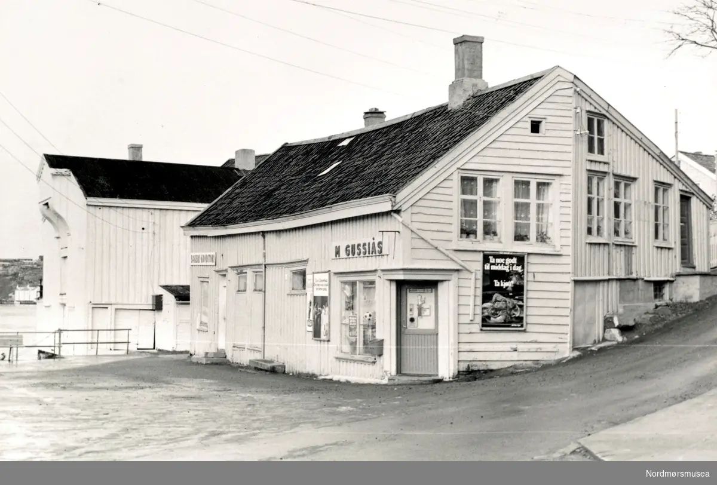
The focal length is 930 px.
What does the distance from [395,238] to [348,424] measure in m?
6.84

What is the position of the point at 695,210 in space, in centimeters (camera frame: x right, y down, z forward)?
(933, -89, 2572)

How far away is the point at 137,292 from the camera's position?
4150cm

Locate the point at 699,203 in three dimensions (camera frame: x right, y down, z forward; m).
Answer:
(9.52, -1.09, 25.86)

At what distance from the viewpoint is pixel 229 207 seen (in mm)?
30641

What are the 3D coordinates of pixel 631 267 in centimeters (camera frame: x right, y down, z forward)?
(686, 64, 2334)

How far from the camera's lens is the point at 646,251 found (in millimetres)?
23812

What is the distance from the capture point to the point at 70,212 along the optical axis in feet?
138

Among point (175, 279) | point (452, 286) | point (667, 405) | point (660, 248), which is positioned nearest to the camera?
point (667, 405)

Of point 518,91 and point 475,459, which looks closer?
point 475,459

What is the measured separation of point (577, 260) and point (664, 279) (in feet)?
12.6

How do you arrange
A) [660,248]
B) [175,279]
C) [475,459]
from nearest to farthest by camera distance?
[475,459] → [660,248] → [175,279]

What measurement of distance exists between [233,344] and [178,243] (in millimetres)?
15152

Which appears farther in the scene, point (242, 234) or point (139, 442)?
point (242, 234)

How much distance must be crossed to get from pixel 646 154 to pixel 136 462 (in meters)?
17.1

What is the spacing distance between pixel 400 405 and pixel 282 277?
9759mm

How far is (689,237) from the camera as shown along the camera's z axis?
25688 mm

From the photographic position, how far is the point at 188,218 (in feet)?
142

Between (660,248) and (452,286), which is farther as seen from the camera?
(660,248)

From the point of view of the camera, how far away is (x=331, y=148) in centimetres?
2952

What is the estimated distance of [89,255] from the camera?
134 feet

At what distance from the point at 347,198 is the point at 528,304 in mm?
5046

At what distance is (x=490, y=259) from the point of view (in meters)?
21.0
